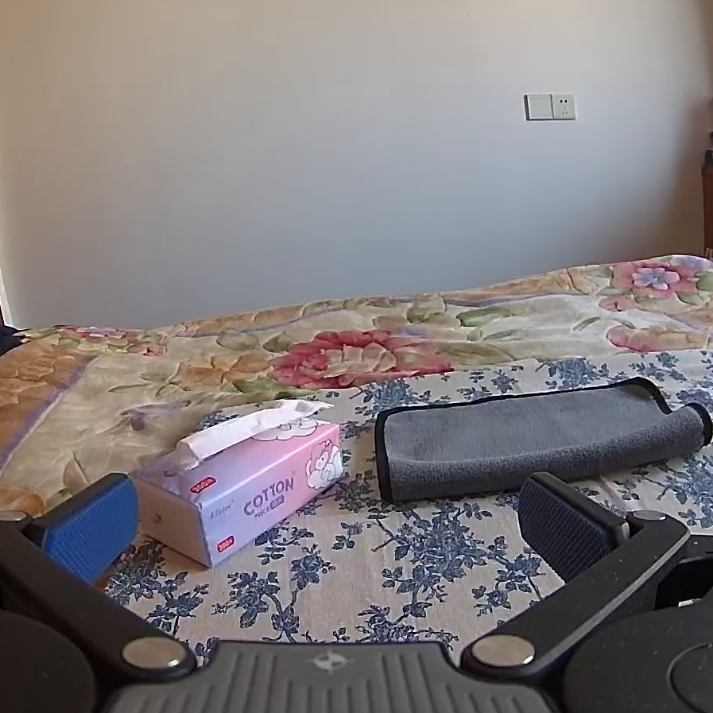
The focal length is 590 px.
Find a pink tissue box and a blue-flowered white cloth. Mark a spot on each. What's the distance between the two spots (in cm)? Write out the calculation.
Pink tissue box: pixel (246, 481), depth ≈ 41.0 cm
Blue-flowered white cloth: pixel (407, 554), depth ≈ 38.8 cm
Gap in the image plane ≈ 12.2 cm
Depth gap = 41.0 - 38.8 = 2.2 cm
Total distance = √(gap in the image plane² + depth gap²) = √(12.2² + 2.2²) = 12.4 cm
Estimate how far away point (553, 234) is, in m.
1.825
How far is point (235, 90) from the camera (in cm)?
171.4
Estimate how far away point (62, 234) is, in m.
1.843
